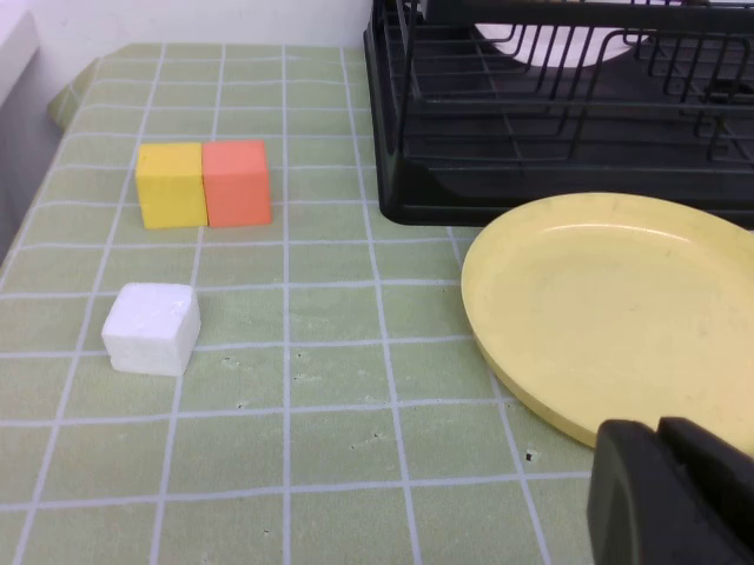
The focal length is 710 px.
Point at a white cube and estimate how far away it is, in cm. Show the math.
Location: (152, 327)
Edges: (104, 324), (198, 332)
Apparent span = √((198 - 104)² + (332 - 324)²) = 94 px
Physical span ≈ 4.2 cm
Depth = focal length · physical span / apparent span = 710 · 4.2 / 94 = 31.7 cm
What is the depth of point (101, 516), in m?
0.281
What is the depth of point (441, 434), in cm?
31.3
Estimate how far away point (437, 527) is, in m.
0.280
